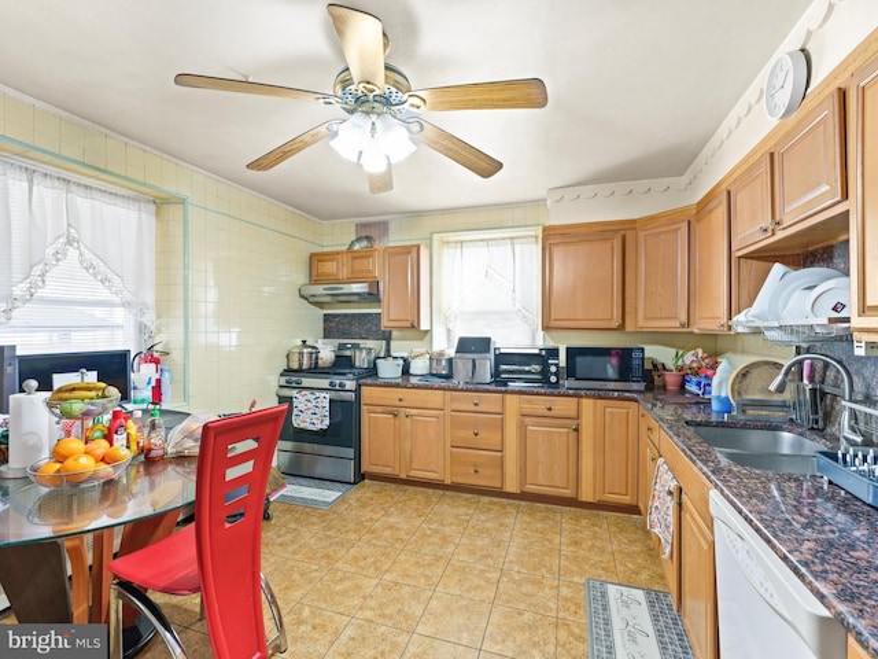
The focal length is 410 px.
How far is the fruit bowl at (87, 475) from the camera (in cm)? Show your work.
Opposite edges: (27, 475), (125, 469)
Physical size ≈ 29.0 cm
Apparent size = √((125 - 27)² + (475 - 469)²) = 98 px
Distance = focal length × physical size / apparent size = 410 × 29.0 / 98 = 121.3 cm
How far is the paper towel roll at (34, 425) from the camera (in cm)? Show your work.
Opposite edges: (27, 394), (26, 469)
Physical size ≈ 23.9 cm
Apparent size = √((27 - 26)² + (469 - 394)²) = 75 px
Distance = focal length × physical size / apparent size = 410 × 23.9 / 75 = 130.7 cm
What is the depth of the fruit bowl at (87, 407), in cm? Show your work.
Opposite edges: (46, 404), (119, 401)
Physical size ≈ 24.1 cm
Apparent size = √((119 - 46)² + (404 - 401)²) = 73 px
Distance = focal length × physical size / apparent size = 410 × 24.1 / 73 = 135.4 cm
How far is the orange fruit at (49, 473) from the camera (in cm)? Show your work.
Opposite edges: (49, 460), (49, 487)
Physical size ≈ 7.9 cm
Apparent size = 487 - 460 = 27 px
Distance = focal length × physical size / apparent size = 410 × 7.9 / 27 = 120.0 cm
